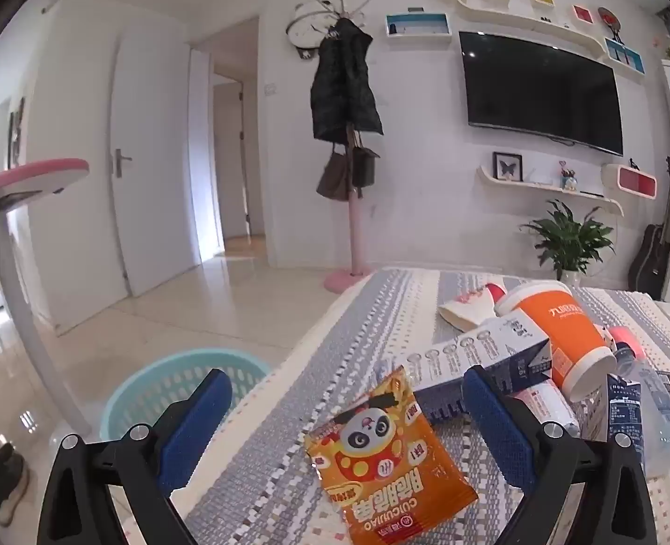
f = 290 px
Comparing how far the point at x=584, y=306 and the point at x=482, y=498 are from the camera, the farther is the point at x=584, y=306.
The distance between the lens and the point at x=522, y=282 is 45.4 centimeters.
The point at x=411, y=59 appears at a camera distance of 132.7 centimeters.
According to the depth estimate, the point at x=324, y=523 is 12.5 centimeters from the camera.
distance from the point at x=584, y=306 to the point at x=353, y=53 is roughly 136.4 centimeters
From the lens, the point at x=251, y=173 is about 323.7 centimeters away.
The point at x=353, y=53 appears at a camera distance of 108.0 centimeters.
